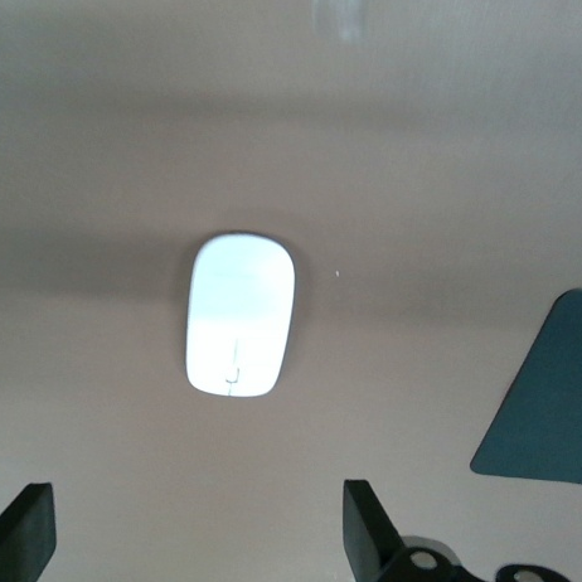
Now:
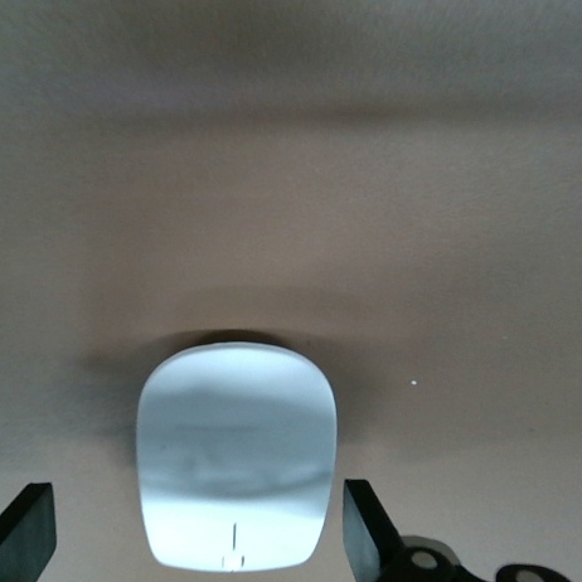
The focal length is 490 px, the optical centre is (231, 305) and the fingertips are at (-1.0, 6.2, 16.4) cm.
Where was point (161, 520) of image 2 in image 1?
[198, 334]
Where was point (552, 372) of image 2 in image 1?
[412, 275]
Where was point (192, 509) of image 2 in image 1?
[215, 326]
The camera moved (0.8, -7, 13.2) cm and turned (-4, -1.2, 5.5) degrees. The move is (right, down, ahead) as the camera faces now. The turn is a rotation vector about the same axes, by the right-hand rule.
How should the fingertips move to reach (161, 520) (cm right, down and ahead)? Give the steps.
In image 1: (198, 334)
Lens distortion: small
With the camera's turn undone = (198, 334) rotated by (4, 1.2, -5.5) degrees = (210, 302)
Shift in y = 302 - 520 = -218 px
Pixels from centre = 302 - 305 = -3 px
Depth = (focal length * move down - pixels from centre * move ahead) / shift = (490 * (-7) - (-3) * 13.2) / (-218) = (-3430 - (-39.6)) / (-218) = -3390.4 / (-218) = 15.6 cm
Right of the camera = (x - centre x) * depth / focal length = (161 - 231) * 15.6 / 490 = -2.2 cm
Down from the camera = (y - centre y) * depth / focal length = (520 - 305) * 15.6 / 490 = 6.8 cm
Offset = (right, down, depth) - fingertips = (-2.2, 6.8, 15.6) - (-1.0, 6.2, 16.4) = (-1.2, 0.6, -0.8) cm
Would closing now pinch that exact spot? yes
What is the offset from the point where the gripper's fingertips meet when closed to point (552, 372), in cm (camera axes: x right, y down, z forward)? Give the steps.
In image 1: (412, 275)
Lens distortion: small
With the camera's turn undone = (412, 275) rotated by (4, 1.2, -5.5) degrees = (420, 222)
Shift in y = 222 - 372 = -150 px
Pixels from centre = 222 - 305 = -83 px
Depth = (focal length * move down - pixels from centre * move ahead) / shift = (490 * (-7) - (-83) * 13.2) / (-150) = (-3430 - (-1095.6)) / (-150) = -2334.4 / (-150) = 15.6 cm
Right of the camera = (x - centre x) * depth / focal length = (552 - 231) * 15.6 / 490 = 10.2 cm
Down from the camera = (y - centre y) * depth / focal length = (372 - 305) * 15.6 / 490 = 2.1 cm
Offset = (right, down, depth) - fingertips = (10.2, 2.1, 15.6) - (-1.0, 6.2, 16.4) = (11.2, -4.1, -0.8) cm
Would closing now pinch that exact spot? no
